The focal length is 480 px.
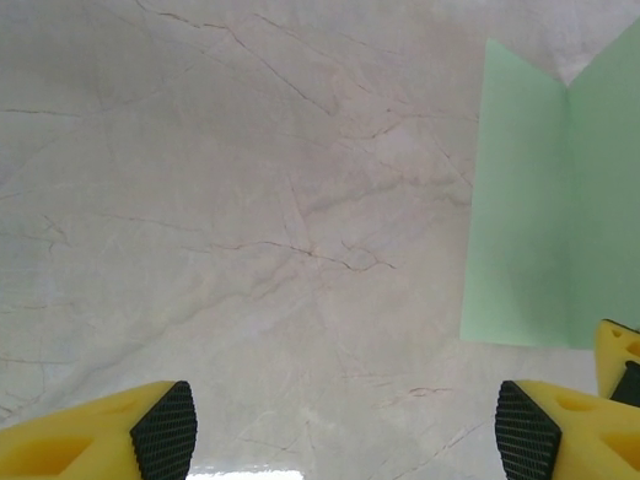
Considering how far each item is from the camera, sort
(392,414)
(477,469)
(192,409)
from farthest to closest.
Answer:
(477,469), (392,414), (192,409)

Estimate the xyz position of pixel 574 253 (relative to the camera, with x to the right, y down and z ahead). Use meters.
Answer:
(0.180, 0.010, 0.333)

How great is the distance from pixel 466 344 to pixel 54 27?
0.25m

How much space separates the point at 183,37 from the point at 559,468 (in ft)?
0.62

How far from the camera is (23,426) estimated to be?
0.07 m

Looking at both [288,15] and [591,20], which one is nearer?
[288,15]

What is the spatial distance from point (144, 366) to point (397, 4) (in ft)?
0.71

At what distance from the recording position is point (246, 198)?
20.4 centimetres

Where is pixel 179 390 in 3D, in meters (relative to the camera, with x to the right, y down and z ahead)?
(-0.025, 0.027, 0.089)

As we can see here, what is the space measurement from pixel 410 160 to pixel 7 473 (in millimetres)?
224

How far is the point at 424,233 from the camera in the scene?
0.858 ft

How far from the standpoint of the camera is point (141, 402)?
81mm

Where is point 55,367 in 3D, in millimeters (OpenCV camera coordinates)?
(-88, 42, 165)

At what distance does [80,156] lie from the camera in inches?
6.68

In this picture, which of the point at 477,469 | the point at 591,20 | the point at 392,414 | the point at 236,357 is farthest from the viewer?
the point at 591,20

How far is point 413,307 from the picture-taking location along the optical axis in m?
0.26

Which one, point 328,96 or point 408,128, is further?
point 408,128

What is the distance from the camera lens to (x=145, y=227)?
0.18 metres

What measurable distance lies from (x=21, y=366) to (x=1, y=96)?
0.09m

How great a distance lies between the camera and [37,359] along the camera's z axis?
16.2 cm

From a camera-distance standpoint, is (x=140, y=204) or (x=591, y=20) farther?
(x=591, y=20)

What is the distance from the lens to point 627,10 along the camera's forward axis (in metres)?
0.41

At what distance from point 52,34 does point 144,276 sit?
89mm
